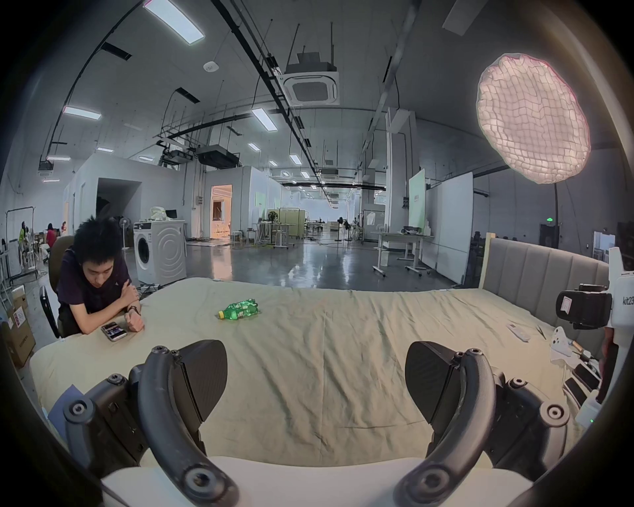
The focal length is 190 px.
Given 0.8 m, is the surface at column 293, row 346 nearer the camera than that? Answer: yes
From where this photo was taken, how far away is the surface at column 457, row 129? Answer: 4.65 m
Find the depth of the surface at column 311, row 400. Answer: 0.32 m
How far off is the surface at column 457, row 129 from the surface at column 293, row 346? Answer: 8.34 m
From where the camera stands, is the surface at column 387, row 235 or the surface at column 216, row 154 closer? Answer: the surface at column 387, row 235
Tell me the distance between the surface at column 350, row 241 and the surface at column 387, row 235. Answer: 4.06 m
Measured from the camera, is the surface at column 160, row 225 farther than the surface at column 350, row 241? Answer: no
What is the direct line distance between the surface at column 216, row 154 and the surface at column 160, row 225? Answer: 5.08 m
